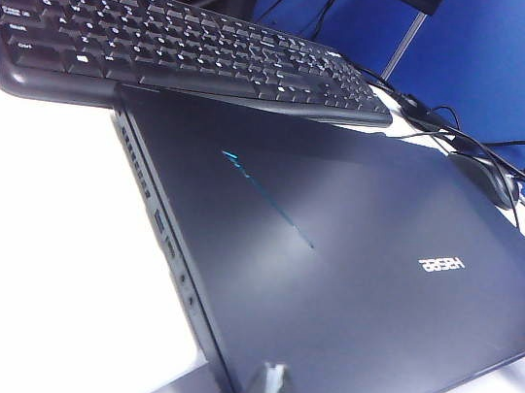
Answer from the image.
fingertip-to-lid near (367, 281) distance (mm): 171
